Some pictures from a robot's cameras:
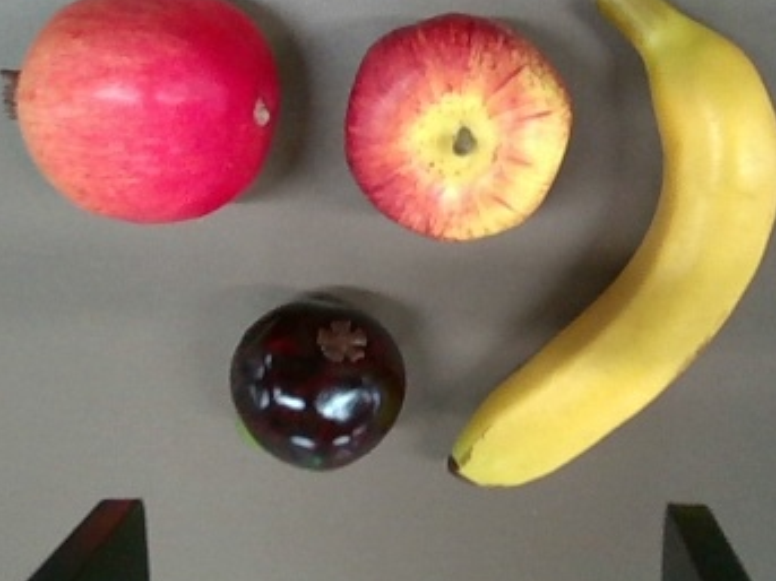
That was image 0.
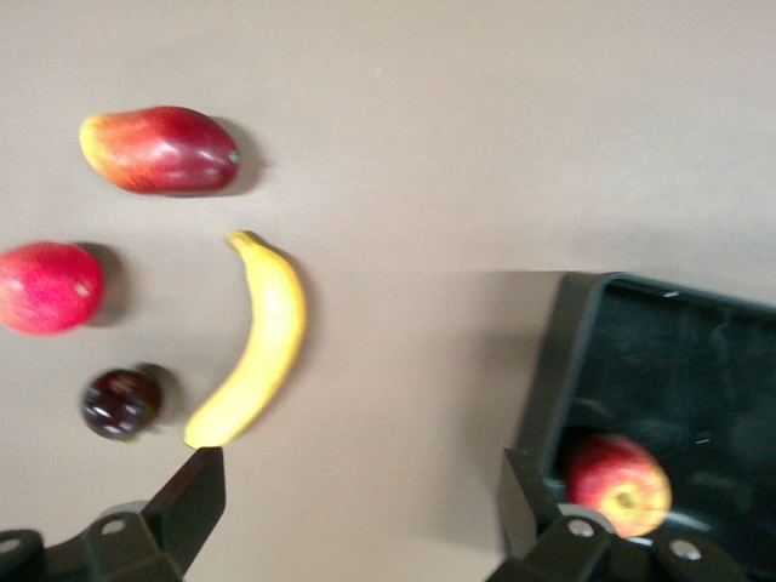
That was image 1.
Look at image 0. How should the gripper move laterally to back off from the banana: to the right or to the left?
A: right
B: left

B

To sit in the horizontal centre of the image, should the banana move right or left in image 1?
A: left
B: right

B

